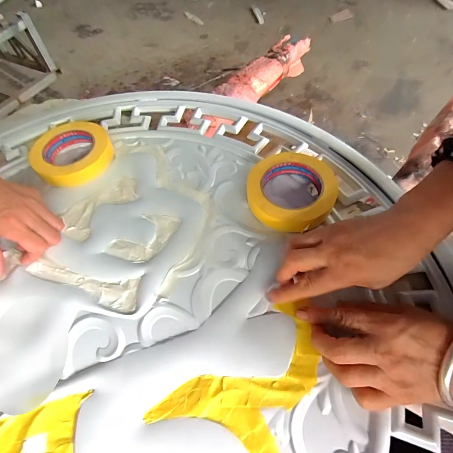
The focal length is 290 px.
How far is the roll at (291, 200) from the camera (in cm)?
38.7
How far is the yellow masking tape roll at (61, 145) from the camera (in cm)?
46.0
